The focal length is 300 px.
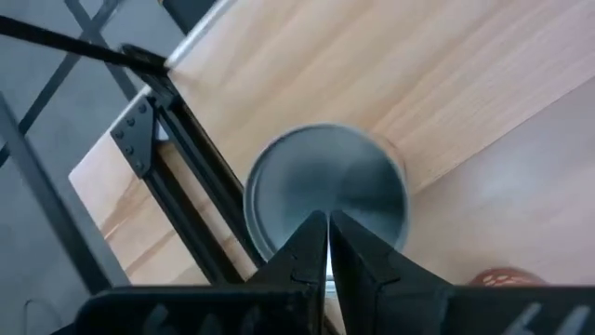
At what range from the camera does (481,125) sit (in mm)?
187

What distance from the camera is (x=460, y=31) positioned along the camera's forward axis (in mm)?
185

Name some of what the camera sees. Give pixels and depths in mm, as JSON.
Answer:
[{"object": "silver-topped round metal can", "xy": [325, 197], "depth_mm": 125}]

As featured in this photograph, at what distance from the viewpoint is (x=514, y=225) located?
0.729 ft

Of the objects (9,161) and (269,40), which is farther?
(9,161)

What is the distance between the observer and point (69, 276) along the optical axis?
5.173 ft

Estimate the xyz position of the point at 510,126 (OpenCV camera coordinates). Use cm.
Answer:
(12.9, -2.7, 18.2)

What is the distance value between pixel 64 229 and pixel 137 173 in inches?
65.66

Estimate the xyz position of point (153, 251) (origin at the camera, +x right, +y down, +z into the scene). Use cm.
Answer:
(-16.3, 9.1, 33.4)

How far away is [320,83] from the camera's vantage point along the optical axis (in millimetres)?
215

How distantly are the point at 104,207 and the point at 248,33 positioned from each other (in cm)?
27.2

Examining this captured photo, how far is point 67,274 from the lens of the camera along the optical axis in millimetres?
1578

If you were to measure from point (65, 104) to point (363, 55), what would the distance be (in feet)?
5.744

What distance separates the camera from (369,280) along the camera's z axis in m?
0.062

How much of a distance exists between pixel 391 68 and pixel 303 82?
0.203 ft

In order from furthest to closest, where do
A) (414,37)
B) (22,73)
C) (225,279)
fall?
(22,73)
(225,279)
(414,37)

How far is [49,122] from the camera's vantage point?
1507 millimetres

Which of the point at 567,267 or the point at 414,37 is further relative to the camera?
the point at 567,267
